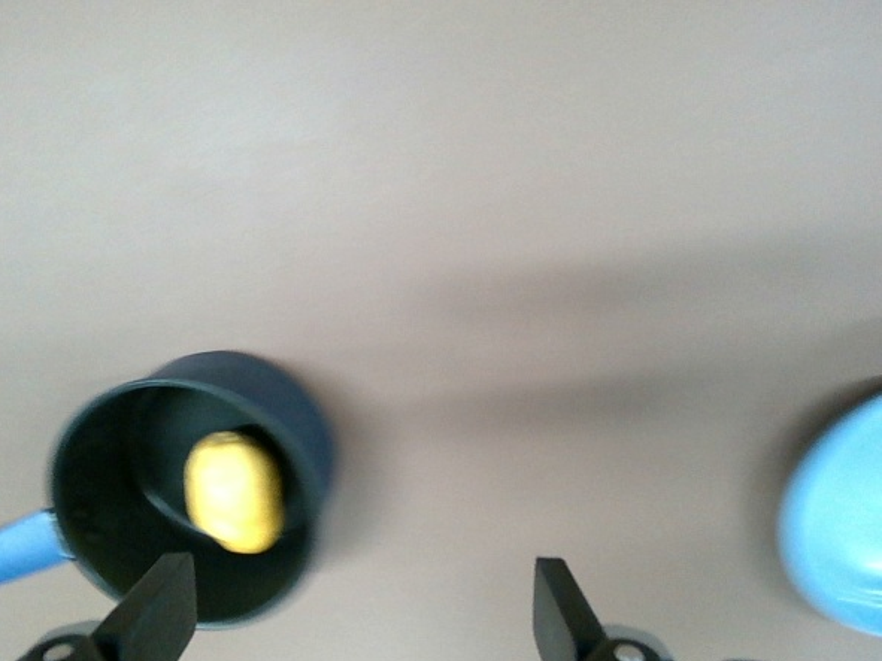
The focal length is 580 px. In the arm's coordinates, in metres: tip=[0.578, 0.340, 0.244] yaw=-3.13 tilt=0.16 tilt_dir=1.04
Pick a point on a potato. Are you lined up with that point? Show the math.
Potato: pixel (235, 491)
Spot straight below the gripper: (418, 357)
Offset right in the image ≈ -0.118 m
Offset up in the image ≈ -0.079 m
Image right, in the arm's axes = (cos(yaw), sin(yaw)) = (cos(-3.13), sin(-3.13)) = (-1.000, -0.012)
Image up, in the arm's axes = (-sin(yaw), cos(yaw)) = (0.012, -1.000)
Move = offset right · image right + offset up · image up = -0.118 · (-1.000, -0.012) + (-0.079) · (0.012, -1.000) = (0.117, 0.080) m
Goal = tip + move = (0.578, 0.340) + (0.117, 0.080) = (0.695, 0.420) m
Length of the move = √(0.117² + 0.080²) = 0.142 m
Lined up (within 0.02 m)? 0.142 ≥ 0.02, so no
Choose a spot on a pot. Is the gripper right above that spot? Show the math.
Pot: pixel (106, 494)
Spot straight below the gripper: (418, 357)
Offset right in the image ≈ -0.213 m
Offset up in the image ≈ -0.089 m
Image right, in the arm's axes = (cos(yaw), sin(yaw)) = (cos(-3.13), sin(-3.13)) = (-1.000, -0.012)
Image up, in the arm's axes = (-sin(yaw), cos(yaw)) = (0.012, -1.000)
Move = offset right · image right + offset up · image up = -0.213 · (-1.000, -0.012) + (-0.089) · (0.012, -1.000) = (0.212, 0.092) m
Goal = tip + move = (0.578, 0.340) + (0.212, 0.092) = (0.790, 0.432) m
Length of the move = √(0.212² + 0.092²) = 0.231 m
Lined up (within 0.02 m)? 0.231 ≥ 0.02, so no
